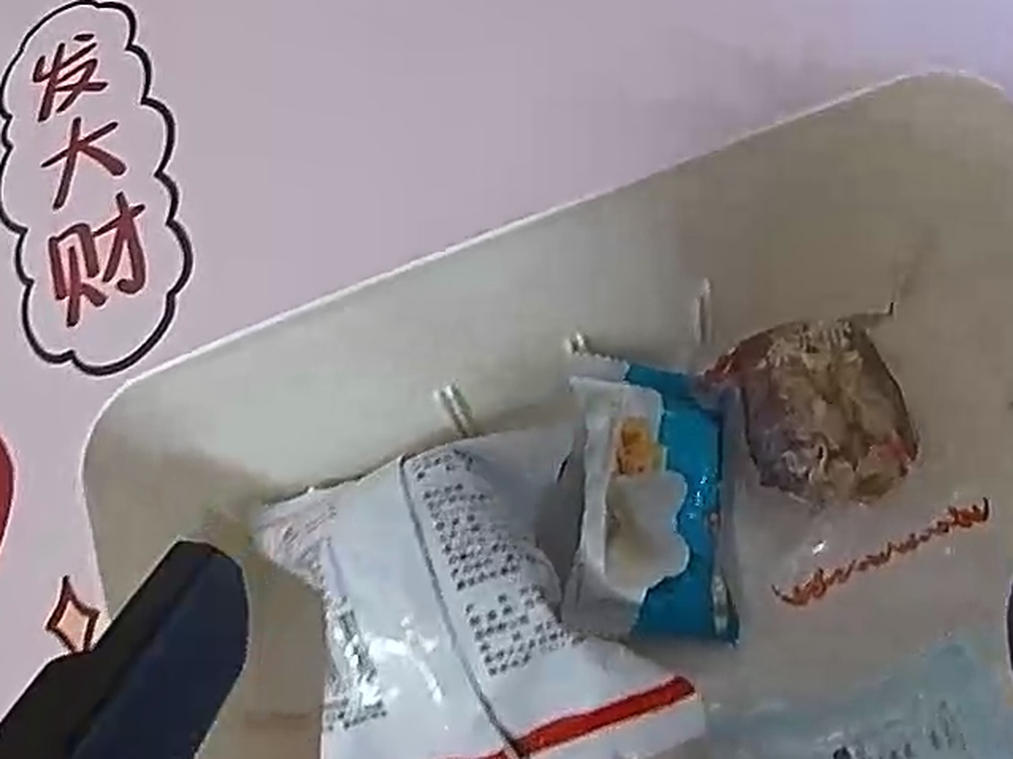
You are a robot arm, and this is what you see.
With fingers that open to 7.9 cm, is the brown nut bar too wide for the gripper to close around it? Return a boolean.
False
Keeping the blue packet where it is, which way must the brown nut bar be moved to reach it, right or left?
left
